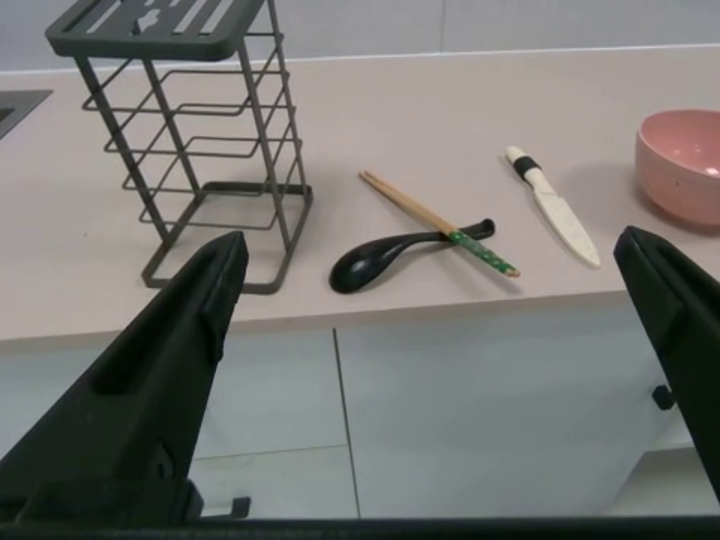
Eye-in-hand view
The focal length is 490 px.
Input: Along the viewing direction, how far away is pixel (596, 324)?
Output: Roughly 43.6 centimetres from the viewpoint.
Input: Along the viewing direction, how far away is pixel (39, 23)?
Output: Roughly 78.8 centimetres from the viewpoint.
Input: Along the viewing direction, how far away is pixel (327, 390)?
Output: Roughly 47.8 centimetres from the viewpoint.
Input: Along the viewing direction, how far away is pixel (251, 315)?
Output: Roughly 39.3 centimetres from the viewpoint.
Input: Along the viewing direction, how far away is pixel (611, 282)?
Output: Roughly 39.8 centimetres from the viewpoint.
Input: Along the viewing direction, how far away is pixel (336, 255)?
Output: Roughly 44.2 centimetres from the viewpoint.
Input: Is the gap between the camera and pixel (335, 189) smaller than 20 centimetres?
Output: Nope.
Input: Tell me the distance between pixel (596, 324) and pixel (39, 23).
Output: Roughly 89.5 centimetres in a straight line.
